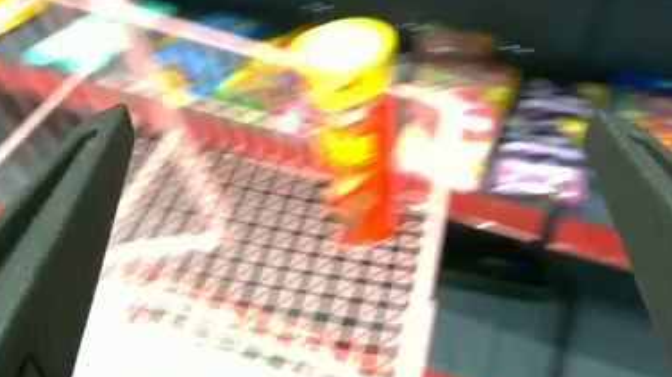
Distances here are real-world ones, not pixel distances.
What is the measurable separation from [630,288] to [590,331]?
12.7cm

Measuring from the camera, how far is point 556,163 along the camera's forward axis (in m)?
0.76

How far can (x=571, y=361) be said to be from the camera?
103.0 cm

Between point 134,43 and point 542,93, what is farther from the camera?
point 542,93

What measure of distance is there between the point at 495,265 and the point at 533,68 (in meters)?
0.39

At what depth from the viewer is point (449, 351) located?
1.04 meters

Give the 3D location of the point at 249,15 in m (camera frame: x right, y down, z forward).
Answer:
(-0.161, -0.319, 1.047)

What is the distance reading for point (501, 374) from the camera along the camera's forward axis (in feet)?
3.34

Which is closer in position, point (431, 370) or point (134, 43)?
point (134, 43)

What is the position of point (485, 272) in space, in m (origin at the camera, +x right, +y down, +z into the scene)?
(0.280, 0.158, 1.120)

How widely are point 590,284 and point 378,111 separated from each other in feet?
2.69

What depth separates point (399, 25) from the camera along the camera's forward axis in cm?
96.0

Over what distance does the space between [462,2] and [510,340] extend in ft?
1.94

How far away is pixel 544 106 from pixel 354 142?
1.553 feet

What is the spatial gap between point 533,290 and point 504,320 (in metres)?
0.08

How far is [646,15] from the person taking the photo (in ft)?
2.68

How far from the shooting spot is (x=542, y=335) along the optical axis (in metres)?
1.06

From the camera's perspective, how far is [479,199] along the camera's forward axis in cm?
75.2

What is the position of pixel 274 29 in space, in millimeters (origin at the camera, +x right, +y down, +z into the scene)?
(-111, -282, 1013)

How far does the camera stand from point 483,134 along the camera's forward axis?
2.586ft
